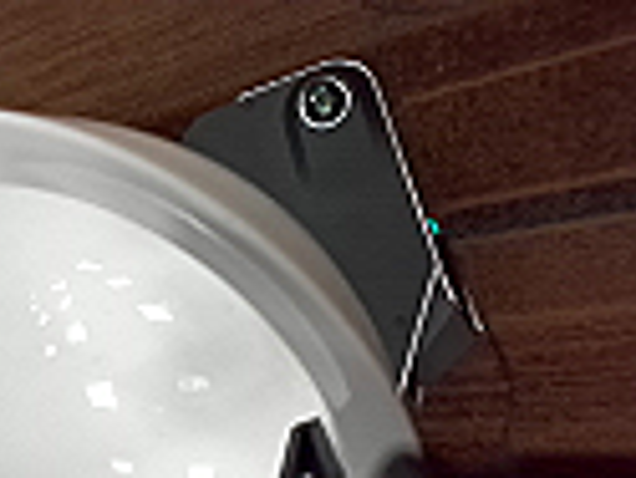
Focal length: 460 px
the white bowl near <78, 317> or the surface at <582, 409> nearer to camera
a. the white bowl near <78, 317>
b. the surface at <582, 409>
a
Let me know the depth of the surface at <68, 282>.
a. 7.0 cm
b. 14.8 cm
b
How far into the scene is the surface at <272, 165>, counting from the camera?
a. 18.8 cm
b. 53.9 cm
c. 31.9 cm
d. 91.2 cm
b
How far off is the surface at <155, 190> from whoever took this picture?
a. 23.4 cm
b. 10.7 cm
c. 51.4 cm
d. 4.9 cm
b
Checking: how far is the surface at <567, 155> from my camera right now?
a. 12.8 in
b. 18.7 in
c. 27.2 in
c
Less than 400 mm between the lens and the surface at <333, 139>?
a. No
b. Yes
a
